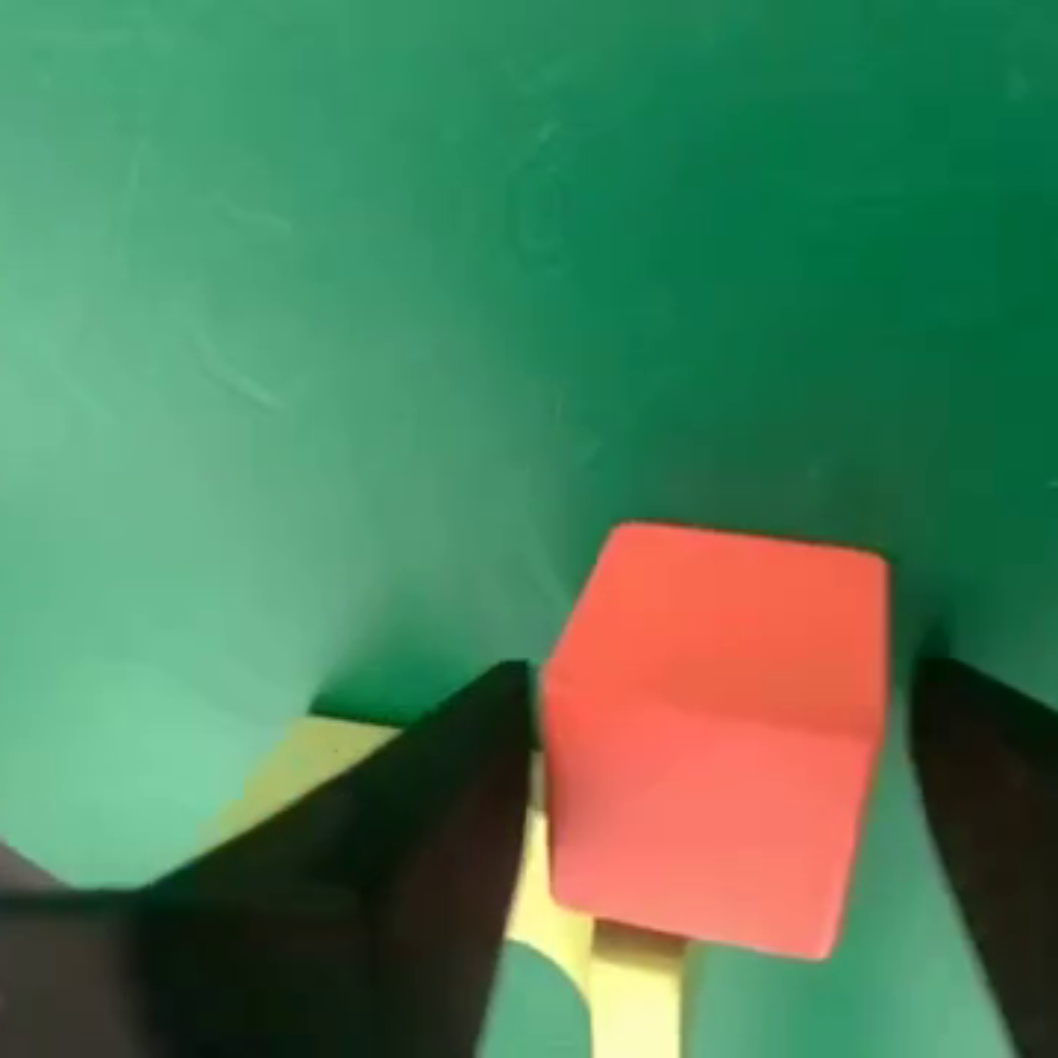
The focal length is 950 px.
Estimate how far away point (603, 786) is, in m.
0.087
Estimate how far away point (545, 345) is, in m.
0.100
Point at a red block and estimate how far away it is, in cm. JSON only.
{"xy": [715, 733], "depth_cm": 8.1}
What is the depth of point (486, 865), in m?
0.084
